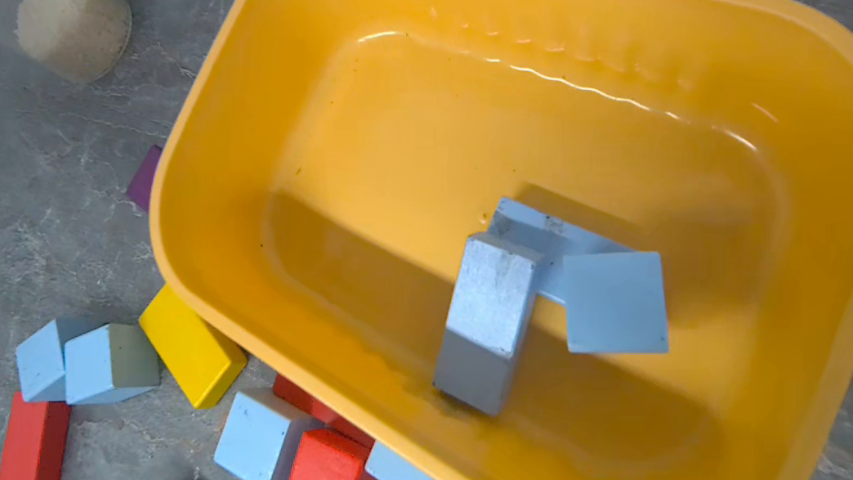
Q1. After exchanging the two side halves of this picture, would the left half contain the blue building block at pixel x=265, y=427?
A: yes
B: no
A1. B: no

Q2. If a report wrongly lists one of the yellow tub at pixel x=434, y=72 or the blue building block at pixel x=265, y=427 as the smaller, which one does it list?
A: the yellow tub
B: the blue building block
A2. A: the yellow tub

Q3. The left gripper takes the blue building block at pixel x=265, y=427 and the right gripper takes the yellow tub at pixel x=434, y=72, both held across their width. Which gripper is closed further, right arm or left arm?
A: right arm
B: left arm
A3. B: left arm

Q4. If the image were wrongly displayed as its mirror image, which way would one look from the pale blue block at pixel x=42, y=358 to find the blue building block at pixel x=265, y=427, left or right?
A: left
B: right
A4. A: left

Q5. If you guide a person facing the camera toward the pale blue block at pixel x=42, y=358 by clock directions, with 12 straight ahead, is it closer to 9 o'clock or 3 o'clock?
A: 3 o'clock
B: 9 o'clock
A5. A: 3 o'clock

